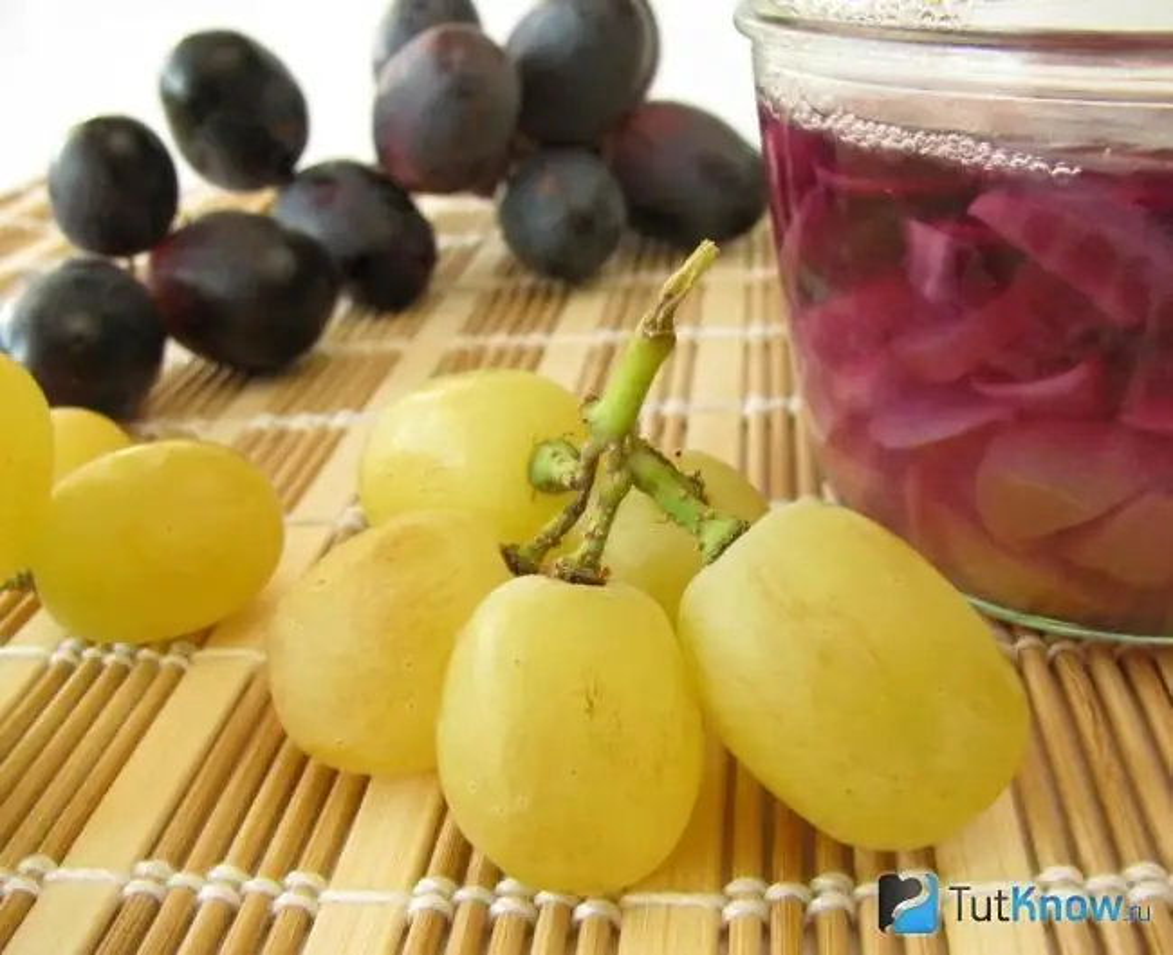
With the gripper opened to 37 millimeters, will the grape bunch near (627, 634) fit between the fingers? No
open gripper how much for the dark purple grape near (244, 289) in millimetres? 18 millimeters
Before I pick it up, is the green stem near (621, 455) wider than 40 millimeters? No
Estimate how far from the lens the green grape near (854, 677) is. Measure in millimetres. 162 millimeters
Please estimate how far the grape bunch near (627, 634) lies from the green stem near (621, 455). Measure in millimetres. 17 millimeters
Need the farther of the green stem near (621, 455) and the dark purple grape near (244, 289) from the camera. The dark purple grape
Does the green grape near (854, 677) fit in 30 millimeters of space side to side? Yes
